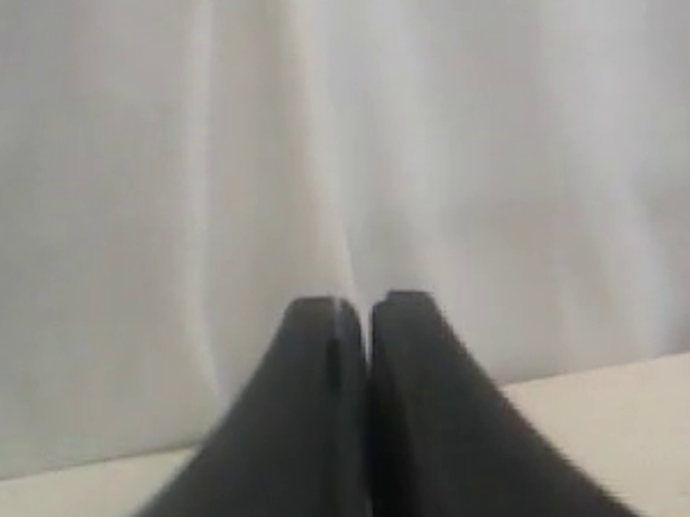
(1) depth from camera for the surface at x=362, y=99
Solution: About 68.2 centimeters
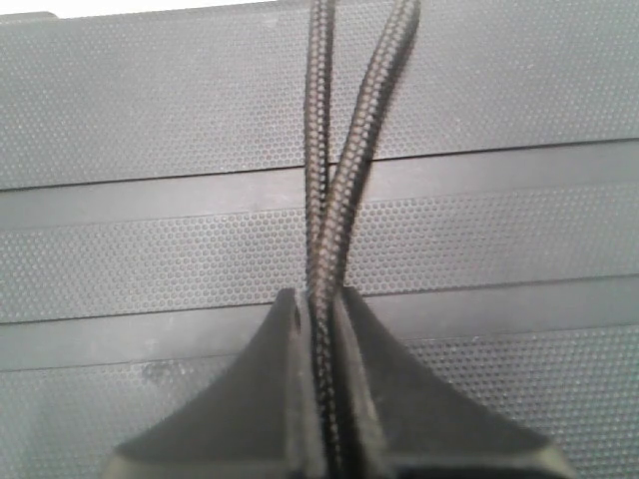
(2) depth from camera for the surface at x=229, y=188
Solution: About 14.4 centimeters
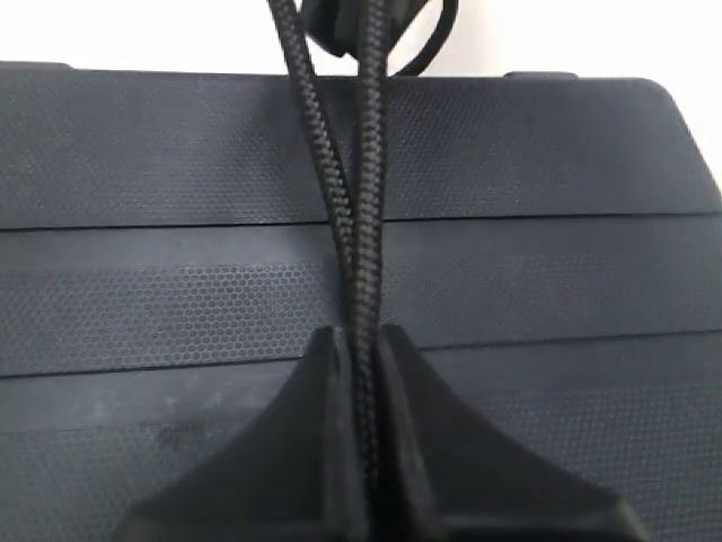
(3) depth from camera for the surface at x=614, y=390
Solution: About 14.7 centimeters
